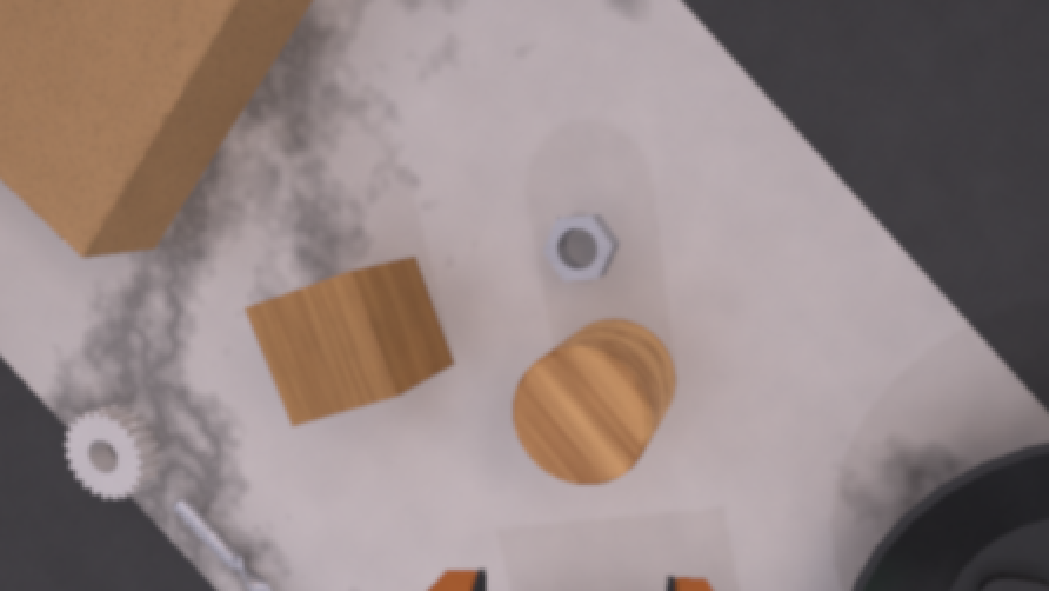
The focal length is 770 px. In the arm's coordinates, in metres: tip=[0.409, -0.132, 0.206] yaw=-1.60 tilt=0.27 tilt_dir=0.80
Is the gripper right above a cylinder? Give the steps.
Cylinder: pixel (593, 401)
Spot straight below the gripper: (672, 408)
Offset right in the image ≈ -0.014 m
Offset up in the image ≈ 0.015 m
Image right, in the arm's axes = (cos(yaw), sin(yaw)) = (cos(-1.60), sin(-1.60)) = (-0.029, -1.000)
Image up, in the arm's axes = (-sin(yaw), cos(yaw)) = (1.000, -0.029)
Move = offset right × image right + offset up × image up = -0.014 × (-0.029, -1.000) + 0.015 × (1.000, -0.029) = (0.015, 0.014) m
New position = tip + move = (0.409, -0.132) + (0.015, 0.014) = (0.424, -0.118) m
Distance to move = √(0.015² + 0.014²) = 0.021 m
Lined up (within 0.02 m)? 0.021 ≥ 0.02, so no
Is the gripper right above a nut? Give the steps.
Nut: pixel (563, 257)
Spot straight below the gripper: (672, 408)
Offset right in the image ≈ -0.035 m
Offset up in the image ≈ 0.048 m
Image right, in the arm's axes = (cos(yaw), sin(yaw)) = (cos(-1.60), sin(-1.60)) = (-0.029, -1.000)
Image up, in the arm's axes = (-sin(yaw), cos(yaw)) = (1.000, -0.029)
Move = offset right × image right + offset up × image up = -0.035 × (-0.029, -1.000) + 0.048 × (1.000, -0.029) = (0.049, 0.034) m
New position = tip + move = (0.409, -0.132) + (0.049, 0.034) = (0.458, -0.098) m
Distance to move = √(0.049² + 0.034²) = 0.060 m
Lined up (within 0.02 m)? 0.060 ≥ 0.02, so no
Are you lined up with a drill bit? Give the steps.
Drill bit: pixel (236, 561)
Spot straight below the gripper: (672, 408)
Offset right in the image ≈ -0.167 m
Offset up in the image ≈ -0.077 m
Image right, in the arm's axes = (cos(yaw), sin(yaw)) = (cos(-1.60), sin(-1.60)) = (-0.029, -1.000)
Image up, in the arm's axes = (-sin(yaw), cos(yaw)) = (1.000, -0.029)
Move = offset right × image right + offset up × image up = -0.167 × (-0.029, -1.000) + (-0.077) × (1.000, -0.029) = (-0.072, 0.169) m
New position = tip + move = (0.409, -0.132) + (-0.072, 0.169) = (0.337, 0.037) m
Distance to move = √((-0.072)² + 0.169²) = 0.184 m
Lined up (within 0.02 m)? 0.184 ≥ 0.02, so no
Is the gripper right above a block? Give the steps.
Block: pixel (351, 340)
Spot straight below the gripper: (672, 408)
Offset right in the image ≈ -0.090 m
Offset up in the image ≈ 0.024 m
Image right, in the arm's axes = (cos(yaw), sin(yaw)) = (cos(-1.60), sin(-1.60)) = (-0.029, -1.000)
Image up, in the arm's axes = (-sin(yaw), cos(yaw)) = (1.000, -0.029)
Move = offset right × image right + offset up × image up = -0.090 × (-0.029, -1.000) + 0.024 × (1.000, -0.029) = (0.027, 0.089) m
New position = tip + move = (0.409, -0.132) + (0.027, 0.089) = (0.436, -0.043) m
Distance to move = √(0.027² + 0.089²) = 0.093 m
Lined up (within 0.02 m)? 0.093 ≥ 0.02, so no
